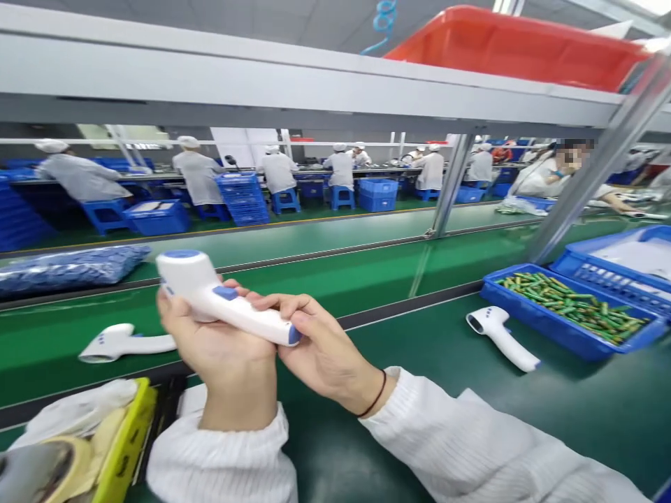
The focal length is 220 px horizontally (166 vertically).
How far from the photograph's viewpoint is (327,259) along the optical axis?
66.0 cm

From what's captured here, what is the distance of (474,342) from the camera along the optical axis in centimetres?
39.7

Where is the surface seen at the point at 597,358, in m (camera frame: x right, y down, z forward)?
(0.438, 0.237, 0.320)

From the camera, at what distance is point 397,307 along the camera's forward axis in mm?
488

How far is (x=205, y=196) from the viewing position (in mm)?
3693

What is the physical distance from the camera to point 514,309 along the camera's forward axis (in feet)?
1.39

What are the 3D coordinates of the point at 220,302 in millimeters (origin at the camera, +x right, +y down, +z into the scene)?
(-103, 62, 205)

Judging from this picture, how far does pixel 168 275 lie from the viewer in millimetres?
203

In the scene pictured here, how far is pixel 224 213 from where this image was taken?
3483 mm

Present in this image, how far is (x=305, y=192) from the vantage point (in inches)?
194.36

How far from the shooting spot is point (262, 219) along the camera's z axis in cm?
344.7

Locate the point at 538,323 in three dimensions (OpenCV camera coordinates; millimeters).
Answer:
(399, 186, 387)
